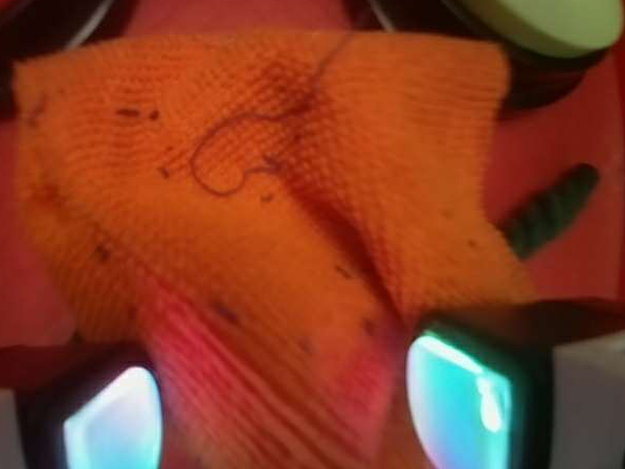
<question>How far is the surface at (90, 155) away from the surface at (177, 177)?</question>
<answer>Roughly 1.6 centimetres</answer>
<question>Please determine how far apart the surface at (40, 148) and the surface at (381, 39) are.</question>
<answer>Roughly 6.5 centimetres</answer>
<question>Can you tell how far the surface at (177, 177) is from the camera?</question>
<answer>Roughly 6.4 centimetres</answer>
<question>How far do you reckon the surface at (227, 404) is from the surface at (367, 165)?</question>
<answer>Roughly 4.8 centimetres</answer>
